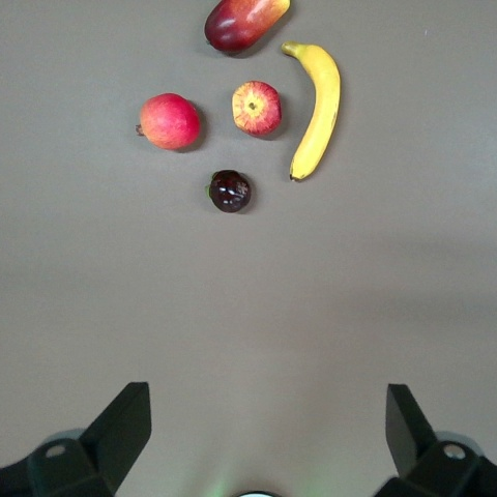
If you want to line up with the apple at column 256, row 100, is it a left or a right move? Going by the photo, left.
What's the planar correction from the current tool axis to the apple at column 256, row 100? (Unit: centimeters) Move the gripper 3.9 centimeters left and 22.9 centimeters up.
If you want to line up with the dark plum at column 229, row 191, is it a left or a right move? Going by the photo, left.
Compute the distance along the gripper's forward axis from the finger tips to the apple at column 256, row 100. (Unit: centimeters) Still 38.2 centimeters.
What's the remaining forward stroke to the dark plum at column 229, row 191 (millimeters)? Close to 406 millimeters.
